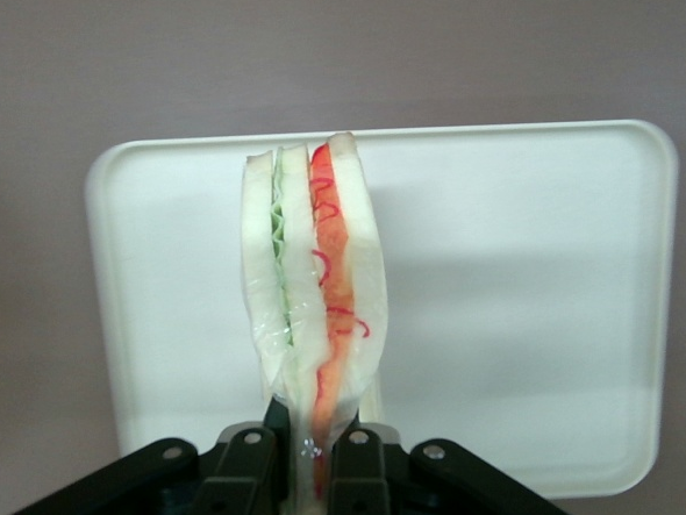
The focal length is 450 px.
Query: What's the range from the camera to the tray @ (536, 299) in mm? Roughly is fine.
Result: about 308 mm
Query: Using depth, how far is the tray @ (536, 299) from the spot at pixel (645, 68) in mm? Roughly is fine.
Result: about 166 mm
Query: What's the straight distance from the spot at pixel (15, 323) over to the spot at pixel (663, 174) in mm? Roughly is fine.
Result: about 454 mm
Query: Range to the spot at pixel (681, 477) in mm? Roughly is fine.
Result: about 328 mm
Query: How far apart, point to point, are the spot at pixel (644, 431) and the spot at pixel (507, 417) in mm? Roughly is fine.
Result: about 102 mm
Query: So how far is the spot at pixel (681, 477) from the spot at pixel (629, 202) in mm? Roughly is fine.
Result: about 210 mm
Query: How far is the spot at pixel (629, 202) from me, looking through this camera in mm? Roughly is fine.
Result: about 299 mm
